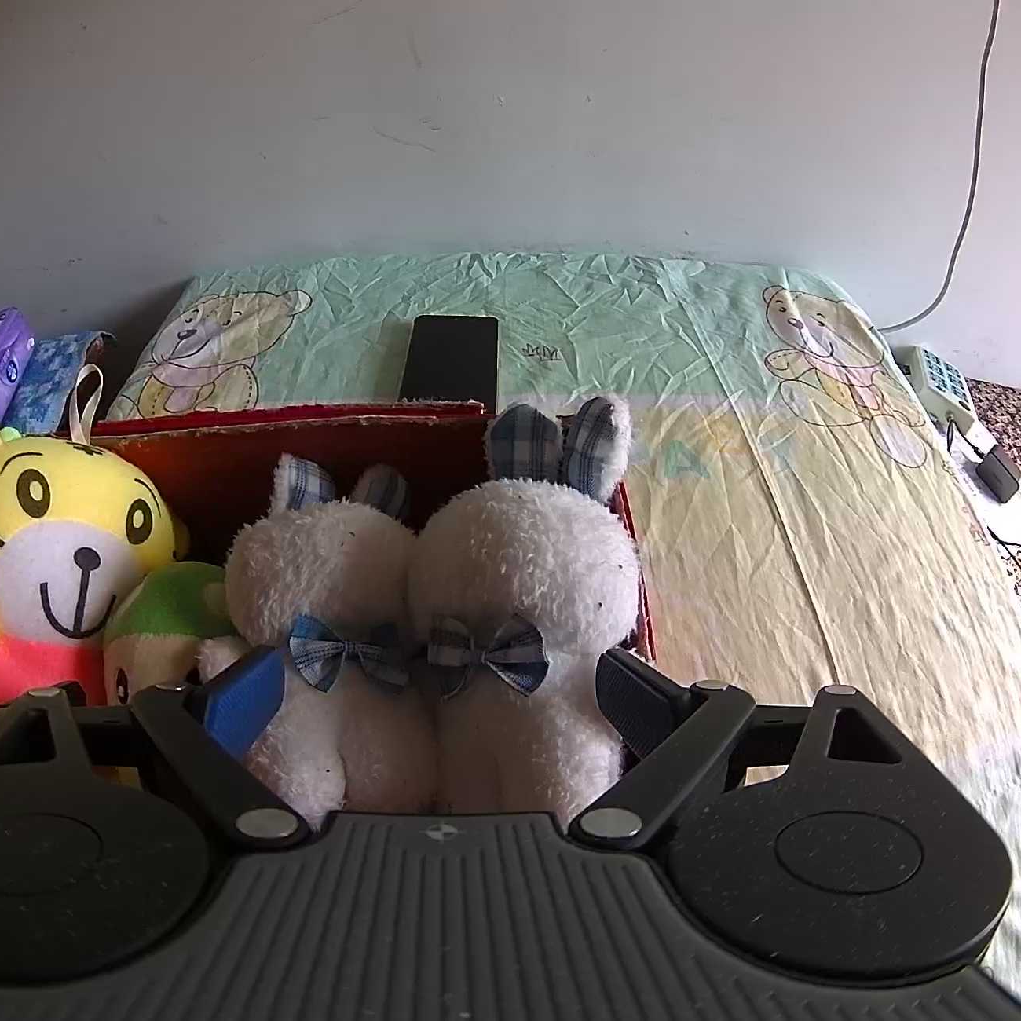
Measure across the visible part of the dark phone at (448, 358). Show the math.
True span ≈ 7.2 cm
Edge pixels: (408, 353), (496, 364)
Span in the image = sqrt((496 - 408)^2 + (364 - 353)^2) = 89 px
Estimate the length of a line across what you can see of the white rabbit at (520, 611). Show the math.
True span ≈ 7.3 cm
Edge pixels: (411, 611), (637, 611)
Span in the image = 637 - 411 = 226 px
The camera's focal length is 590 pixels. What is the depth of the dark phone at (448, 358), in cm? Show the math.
Depth = focal length * true span / span in the image = 590 * 7.2 / 89 = 47.7 cm
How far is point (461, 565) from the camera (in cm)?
17.3
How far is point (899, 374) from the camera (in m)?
0.456
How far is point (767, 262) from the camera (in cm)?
57.3
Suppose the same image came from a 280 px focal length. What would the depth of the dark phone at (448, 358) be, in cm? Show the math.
Depth = focal length * true span / span in the image = 280 * 7.2 / 89 = 22.7 cm
